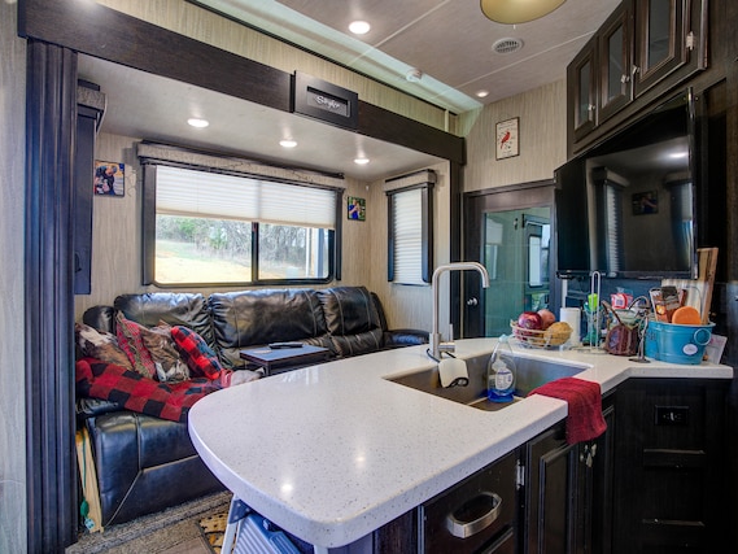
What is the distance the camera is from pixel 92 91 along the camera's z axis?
2053 millimetres

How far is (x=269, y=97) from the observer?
2590 millimetres

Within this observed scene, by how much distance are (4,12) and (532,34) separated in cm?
273

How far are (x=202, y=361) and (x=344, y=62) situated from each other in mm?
2474

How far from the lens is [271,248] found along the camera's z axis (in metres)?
3.98

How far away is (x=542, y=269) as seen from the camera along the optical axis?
3.42 meters

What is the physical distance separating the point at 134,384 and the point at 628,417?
7.40 ft

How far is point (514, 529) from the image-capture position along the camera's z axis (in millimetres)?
1007

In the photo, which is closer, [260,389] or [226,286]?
[260,389]

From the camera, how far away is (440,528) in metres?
0.76

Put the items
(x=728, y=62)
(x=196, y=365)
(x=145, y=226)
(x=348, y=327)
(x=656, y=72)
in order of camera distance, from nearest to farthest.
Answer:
(x=728, y=62) → (x=656, y=72) → (x=196, y=365) → (x=145, y=226) → (x=348, y=327)

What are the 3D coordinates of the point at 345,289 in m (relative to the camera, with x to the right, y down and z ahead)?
(-0.24, 0.13, 4.15)

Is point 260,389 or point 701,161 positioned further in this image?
point 701,161

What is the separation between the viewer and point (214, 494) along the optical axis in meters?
2.18

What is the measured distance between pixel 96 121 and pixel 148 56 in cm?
45

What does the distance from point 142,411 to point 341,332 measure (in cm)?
211

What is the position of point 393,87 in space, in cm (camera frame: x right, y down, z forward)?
(22, -168, 354)

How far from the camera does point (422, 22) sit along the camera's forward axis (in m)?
2.30

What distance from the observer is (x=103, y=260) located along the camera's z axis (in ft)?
9.64

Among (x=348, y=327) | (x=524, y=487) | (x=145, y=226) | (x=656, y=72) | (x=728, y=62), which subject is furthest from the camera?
(x=348, y=327)

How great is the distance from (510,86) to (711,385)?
106 inches

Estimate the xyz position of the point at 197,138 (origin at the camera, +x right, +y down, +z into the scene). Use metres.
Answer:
(-1.36, -1.11, 3.17)
